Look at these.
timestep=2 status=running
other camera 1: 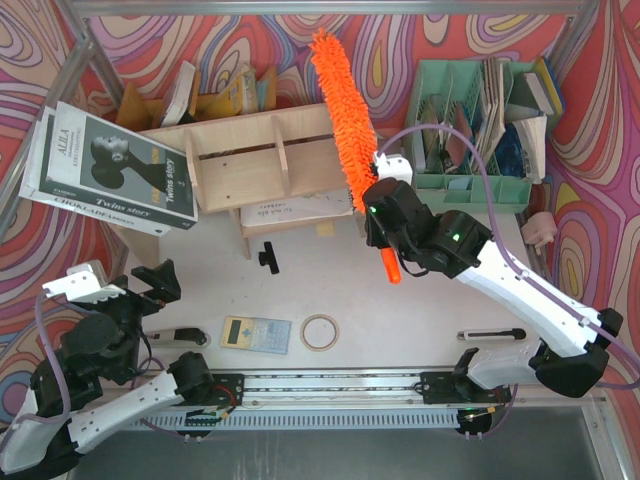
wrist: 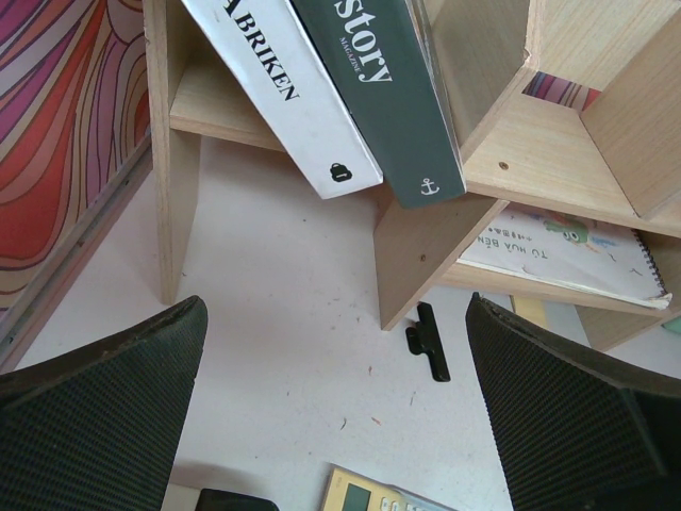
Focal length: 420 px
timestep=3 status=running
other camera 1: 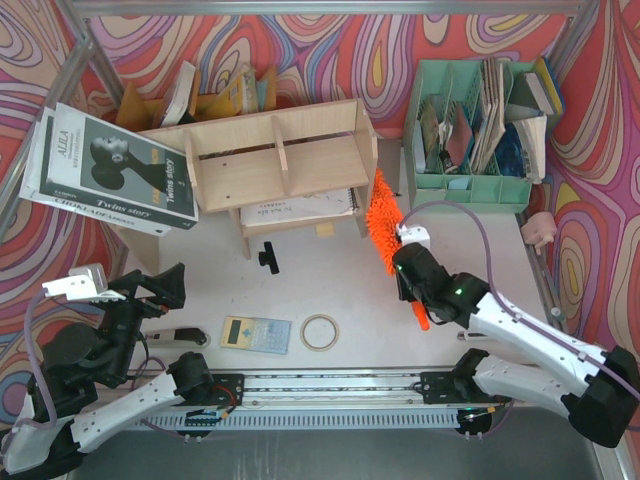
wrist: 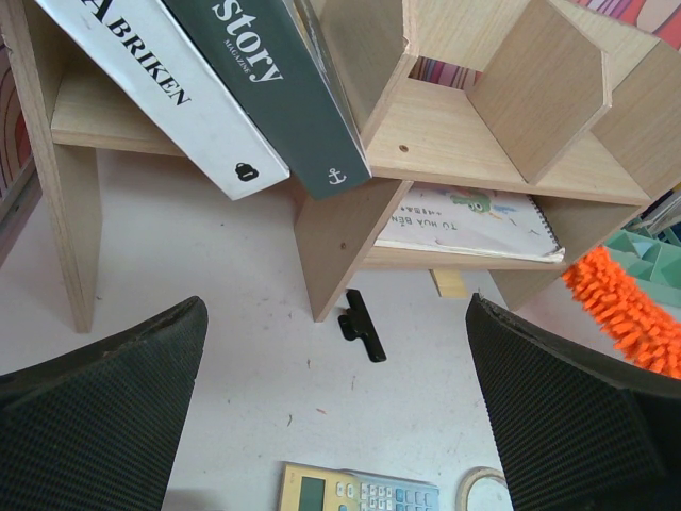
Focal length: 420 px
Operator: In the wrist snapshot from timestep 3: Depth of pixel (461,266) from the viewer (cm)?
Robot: Roughly 49.3 cm
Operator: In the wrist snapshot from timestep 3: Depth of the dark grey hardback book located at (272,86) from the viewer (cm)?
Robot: Roughly 19.2 cm
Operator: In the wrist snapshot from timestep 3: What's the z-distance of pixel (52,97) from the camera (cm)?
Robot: Roughly 23.6 cm
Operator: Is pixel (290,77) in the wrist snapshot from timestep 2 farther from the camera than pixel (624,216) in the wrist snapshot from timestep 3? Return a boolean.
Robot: False
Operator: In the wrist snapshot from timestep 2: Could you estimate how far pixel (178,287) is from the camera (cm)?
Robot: Roughly 45.8 cm
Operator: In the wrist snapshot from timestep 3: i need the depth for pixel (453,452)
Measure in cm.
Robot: Roughly 46.7 cm
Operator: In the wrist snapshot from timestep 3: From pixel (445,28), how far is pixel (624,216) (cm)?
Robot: Roughly 30.5 cm
